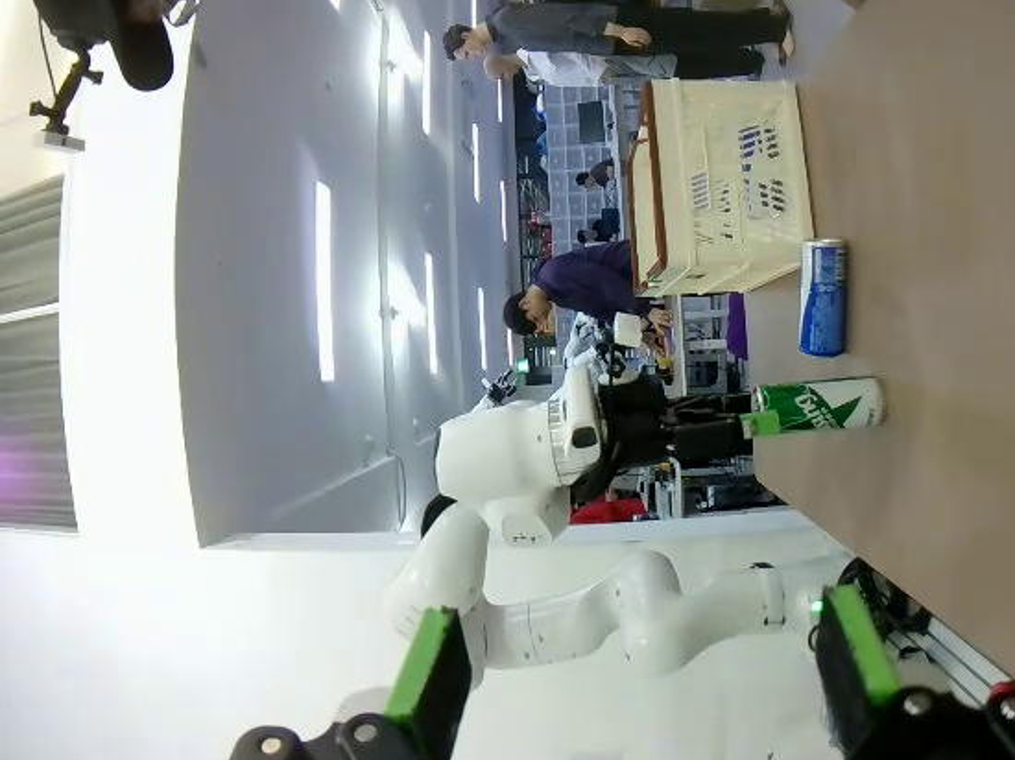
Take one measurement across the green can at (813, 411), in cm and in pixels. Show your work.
Real size ≈ 4.6 cm
Endpoints: (811, 382), (815, 428)
Size in the image = √((815 − 811)² + (428 − 382)²) = 46 px
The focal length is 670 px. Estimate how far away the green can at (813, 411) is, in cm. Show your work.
Distance = focal length × real size / size in the image = 670 × 4.6 / 46 = 67.0 cm
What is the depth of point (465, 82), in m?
5.70
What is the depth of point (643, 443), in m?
0.66
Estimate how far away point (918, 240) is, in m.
0.55
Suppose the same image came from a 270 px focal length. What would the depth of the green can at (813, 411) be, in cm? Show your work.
Distance = focal length × real size / size in the image = 270 × 4.6 / 46 = 27.0 cm
